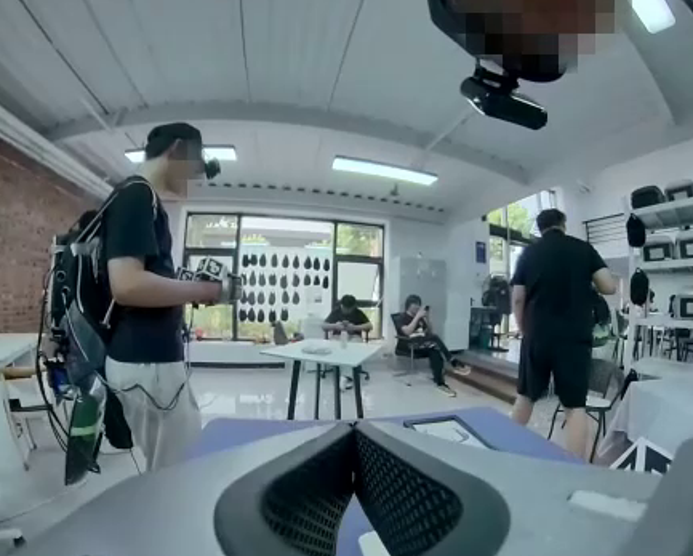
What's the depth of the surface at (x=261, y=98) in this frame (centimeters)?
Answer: 208.5 cm.
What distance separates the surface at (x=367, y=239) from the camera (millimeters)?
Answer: 5074 mm.
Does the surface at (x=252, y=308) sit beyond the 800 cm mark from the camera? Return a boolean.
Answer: False
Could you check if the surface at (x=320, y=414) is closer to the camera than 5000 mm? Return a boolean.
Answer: True
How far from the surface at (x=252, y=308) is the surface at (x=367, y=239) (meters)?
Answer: 2.721 m.
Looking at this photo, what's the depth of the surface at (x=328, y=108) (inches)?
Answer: 89.0 in.
